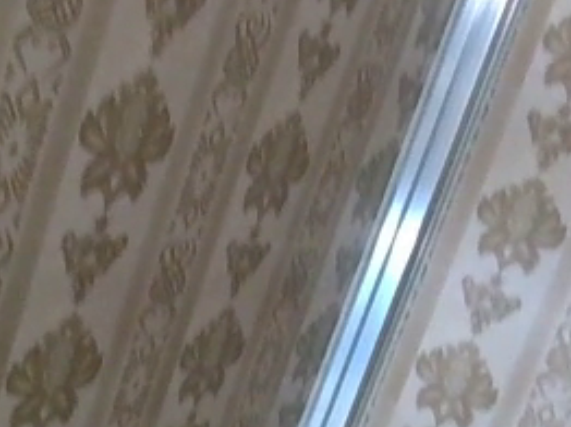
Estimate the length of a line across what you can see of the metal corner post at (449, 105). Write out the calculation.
True span ≈ 4.4 cm
Edge pixels: (422, 96), (477, 116)
Apparent span = √((477 − 422)² + (116 − 96)²) = 59 px
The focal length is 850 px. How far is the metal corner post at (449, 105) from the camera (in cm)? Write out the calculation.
Depth = focal length × true span ÷ apparent span = 850 × 4.4 ÷ 59 = 63.4 cm
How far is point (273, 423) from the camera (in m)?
0.674
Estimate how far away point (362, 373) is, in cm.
68.5
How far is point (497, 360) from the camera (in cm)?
64.8
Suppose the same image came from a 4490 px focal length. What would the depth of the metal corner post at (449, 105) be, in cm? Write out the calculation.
Depth = focal length × true span ÷ apparent span = 4490 × 4.4 ÷ 59 = 334.8 cm
